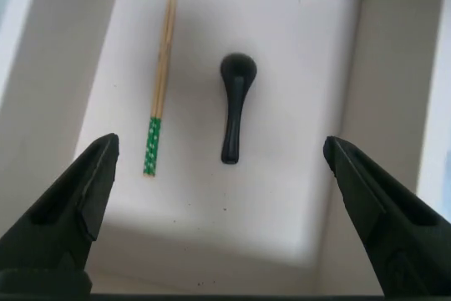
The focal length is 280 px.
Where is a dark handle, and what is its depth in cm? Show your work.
Position in the image: (231, 142)
Opposite edges: (229, 163), (236, 77)
Size in pixels = √((236 − 229)² + (163 − 77)²) = 86 px
True size ≈ 11.2 cm
Depth = focal length × true size / size in pixels = 280 × 11.2 / 86 = 36.5 cm
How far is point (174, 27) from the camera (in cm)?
36.8
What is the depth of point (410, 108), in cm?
23.1
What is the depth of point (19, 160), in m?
0.26
